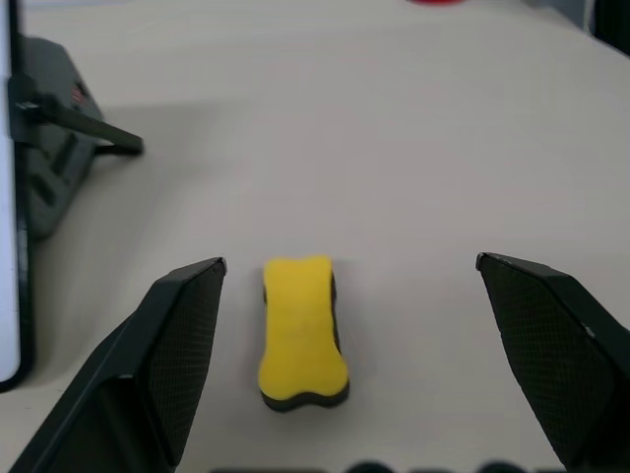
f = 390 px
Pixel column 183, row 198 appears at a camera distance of 251 millimeters.
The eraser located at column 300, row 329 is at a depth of 170 millimeters.
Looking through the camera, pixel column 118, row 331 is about 65 millimeters away.
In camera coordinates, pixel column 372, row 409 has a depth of 161 millimeters.
